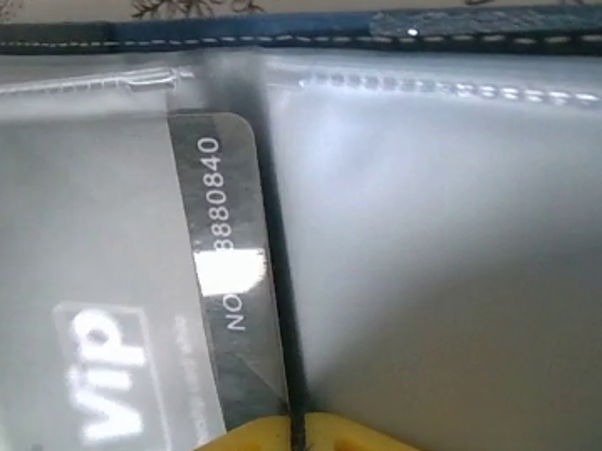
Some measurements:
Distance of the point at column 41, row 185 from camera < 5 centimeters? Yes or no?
no

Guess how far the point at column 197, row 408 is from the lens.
9.7 centimeters

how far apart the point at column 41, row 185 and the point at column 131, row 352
2.8 centimeters

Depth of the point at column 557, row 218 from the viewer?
6.3 centimeters

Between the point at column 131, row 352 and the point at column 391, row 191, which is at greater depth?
the point at column 131, row 352

